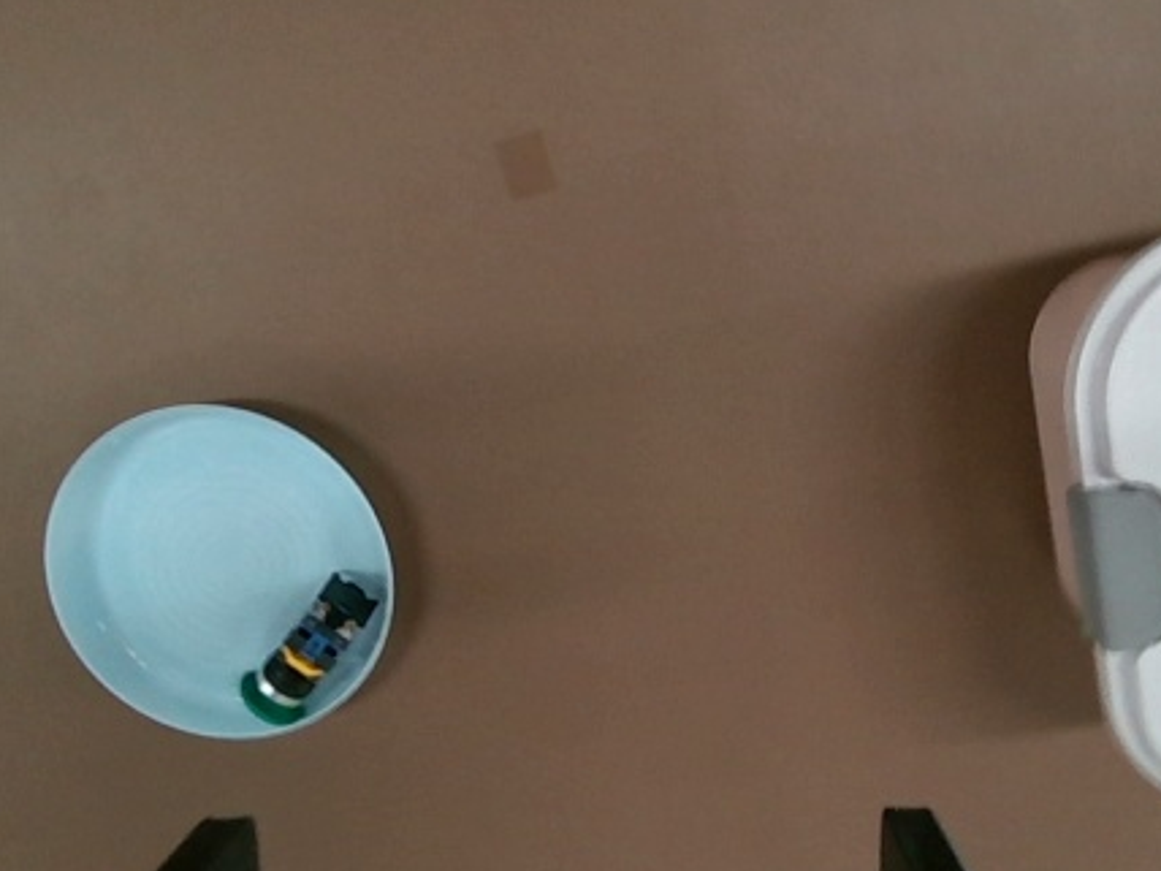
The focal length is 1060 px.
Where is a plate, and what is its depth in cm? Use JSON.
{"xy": [204, 522], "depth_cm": 56.1}
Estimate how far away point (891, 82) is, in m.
0.503
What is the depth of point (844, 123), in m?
0.507
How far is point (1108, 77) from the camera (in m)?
0.498
